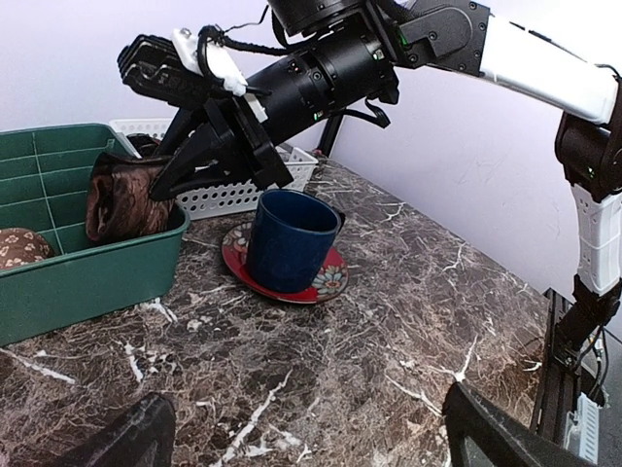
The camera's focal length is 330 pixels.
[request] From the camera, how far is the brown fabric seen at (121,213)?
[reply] 221 mm
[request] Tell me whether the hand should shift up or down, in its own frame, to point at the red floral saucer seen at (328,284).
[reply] Down
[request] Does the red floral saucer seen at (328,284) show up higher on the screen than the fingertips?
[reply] Yes
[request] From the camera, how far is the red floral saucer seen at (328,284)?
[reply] 391 mm
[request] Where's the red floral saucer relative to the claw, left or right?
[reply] Right
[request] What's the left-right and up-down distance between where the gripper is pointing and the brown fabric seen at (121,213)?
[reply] Left: 136 mm / up: 12 mm
